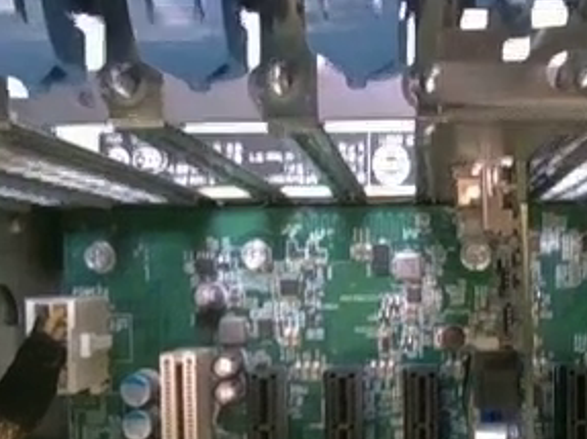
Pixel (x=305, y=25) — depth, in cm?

The camera is 9.8 cm from pixel (x=305, y=25).

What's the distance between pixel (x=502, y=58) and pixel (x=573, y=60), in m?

0.009 m

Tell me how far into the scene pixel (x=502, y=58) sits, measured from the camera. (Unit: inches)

Somewhere near 4.2 in.

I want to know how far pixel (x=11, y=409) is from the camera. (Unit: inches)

The depth is 6.4 in.

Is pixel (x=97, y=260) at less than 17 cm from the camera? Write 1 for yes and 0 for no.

0

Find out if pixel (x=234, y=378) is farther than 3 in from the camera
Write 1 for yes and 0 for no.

1

